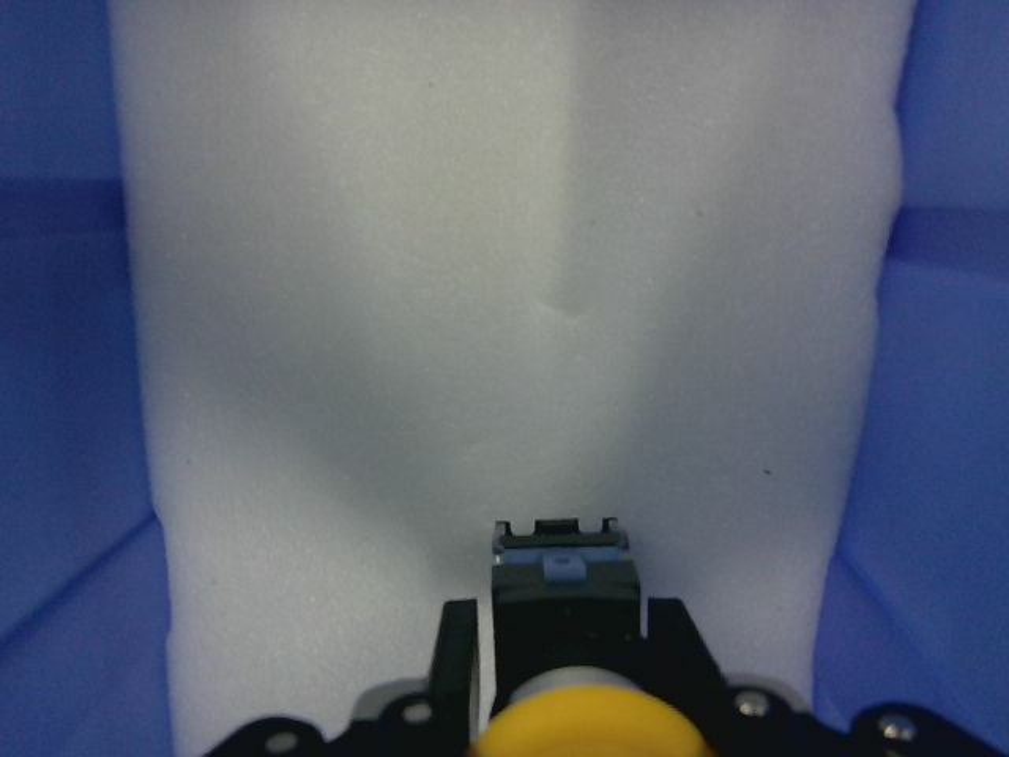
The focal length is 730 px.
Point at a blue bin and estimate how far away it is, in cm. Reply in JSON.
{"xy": [916, 607], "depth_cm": 15.0}
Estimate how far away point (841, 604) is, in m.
0.178
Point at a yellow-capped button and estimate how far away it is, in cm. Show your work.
Location: (579, 721)
Edges: (491, 721), (689, 721)
Size in pixels = 689 - 491 = 198 px
Real size ≈ 3.0 cm
Depth = focal length · real size / size in pixels = 730 · 3.0 / 198 = 11.1 cm
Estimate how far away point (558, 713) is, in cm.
11.4
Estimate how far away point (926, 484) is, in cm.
14.8
